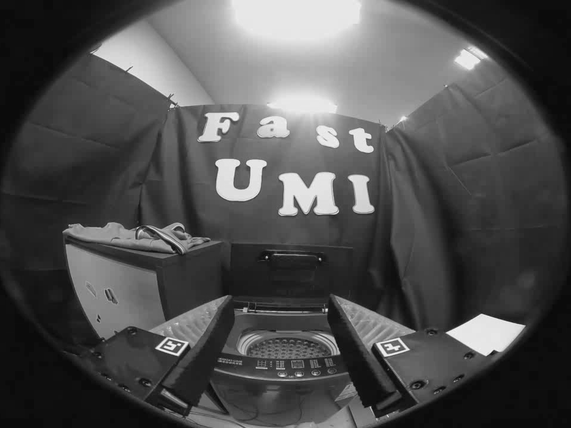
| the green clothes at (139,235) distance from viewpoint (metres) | 0.27 |
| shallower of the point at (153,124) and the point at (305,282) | point at (305,282) |
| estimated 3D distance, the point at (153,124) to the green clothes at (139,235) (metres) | 1.23 |
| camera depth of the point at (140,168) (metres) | 0.94 |
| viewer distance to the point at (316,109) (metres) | 1.37 |
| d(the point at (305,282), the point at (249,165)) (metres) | 0.93 |
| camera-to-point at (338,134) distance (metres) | 1.29 |
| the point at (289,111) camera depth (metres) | 1.31 |
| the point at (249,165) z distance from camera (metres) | 1.19 |
